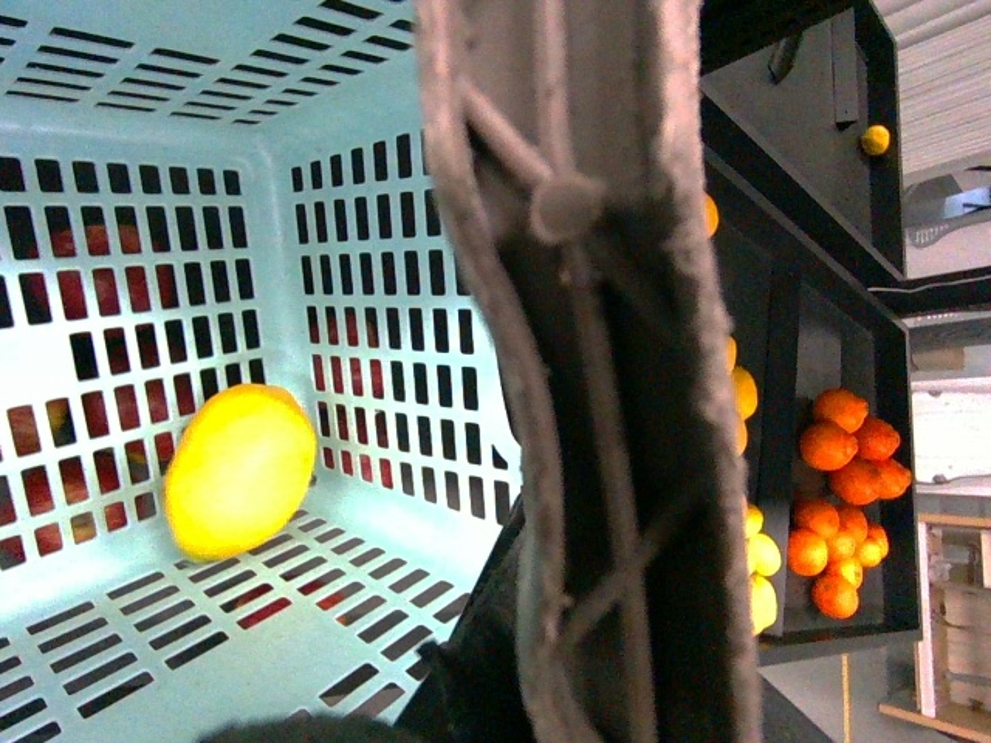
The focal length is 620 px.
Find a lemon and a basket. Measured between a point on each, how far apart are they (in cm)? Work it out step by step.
Lemon: at (240, 471), depth ≈ 28.5 cm
Basket: at (92, 124), depth ≈ 26.1 cm
Gap in the image plane ≈ 16.1 cm
Depth gap = 28.5 - 26.1 = 2.4 cm
Distance = √(gap in the image plane² + depth gap²) = √(16.1² + 2.4²) = 16.3 cm
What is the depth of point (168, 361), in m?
0.295
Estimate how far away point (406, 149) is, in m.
0.273
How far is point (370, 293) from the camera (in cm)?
30.5
